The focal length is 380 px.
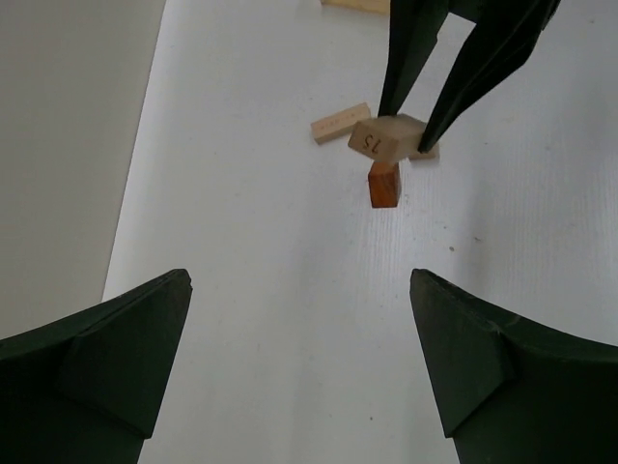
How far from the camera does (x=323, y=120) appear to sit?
476mm

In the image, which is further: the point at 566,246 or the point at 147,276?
the point at 147,276

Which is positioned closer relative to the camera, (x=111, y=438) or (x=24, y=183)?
(x=111, y=438)

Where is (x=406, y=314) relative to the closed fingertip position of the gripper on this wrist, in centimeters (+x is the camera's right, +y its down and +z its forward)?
(10.7, 6.7, 25.6)

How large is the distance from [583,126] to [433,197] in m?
0.164

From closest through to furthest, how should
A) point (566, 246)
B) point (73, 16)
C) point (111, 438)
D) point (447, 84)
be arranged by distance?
point (111, 438), point (447, 84), point (566, 246), point (73, 16)

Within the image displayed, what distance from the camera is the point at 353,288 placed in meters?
0.432

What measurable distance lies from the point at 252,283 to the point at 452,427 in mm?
388

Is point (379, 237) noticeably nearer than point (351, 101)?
Yes

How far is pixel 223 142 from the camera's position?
541 millimetres

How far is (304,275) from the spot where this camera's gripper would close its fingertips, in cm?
30.8

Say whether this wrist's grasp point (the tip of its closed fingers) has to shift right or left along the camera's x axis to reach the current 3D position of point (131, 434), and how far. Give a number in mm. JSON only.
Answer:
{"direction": "left", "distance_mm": 45}

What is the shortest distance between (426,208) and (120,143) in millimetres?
477

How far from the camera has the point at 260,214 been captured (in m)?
0.495

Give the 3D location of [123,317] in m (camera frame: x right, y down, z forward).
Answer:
(-0.051, 0.022, 0.101)

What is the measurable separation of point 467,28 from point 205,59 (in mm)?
383

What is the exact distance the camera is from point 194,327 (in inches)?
19.43

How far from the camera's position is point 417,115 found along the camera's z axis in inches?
17.62

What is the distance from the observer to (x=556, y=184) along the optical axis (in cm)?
38.0

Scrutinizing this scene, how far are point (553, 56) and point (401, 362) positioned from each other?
36.9 centimetres

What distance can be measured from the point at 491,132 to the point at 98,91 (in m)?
0.541

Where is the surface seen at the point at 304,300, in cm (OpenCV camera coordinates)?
(-0.8, 7.4, 44.9)

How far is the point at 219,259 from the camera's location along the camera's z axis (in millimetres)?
502

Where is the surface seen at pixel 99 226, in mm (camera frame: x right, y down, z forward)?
(-318, -16, 563)

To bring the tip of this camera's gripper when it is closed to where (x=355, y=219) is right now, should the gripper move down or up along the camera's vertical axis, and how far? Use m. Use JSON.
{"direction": "up", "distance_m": 0.037}

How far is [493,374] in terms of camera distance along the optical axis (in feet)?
0.268

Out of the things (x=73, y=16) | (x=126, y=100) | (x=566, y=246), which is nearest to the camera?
(x=566, y=246)
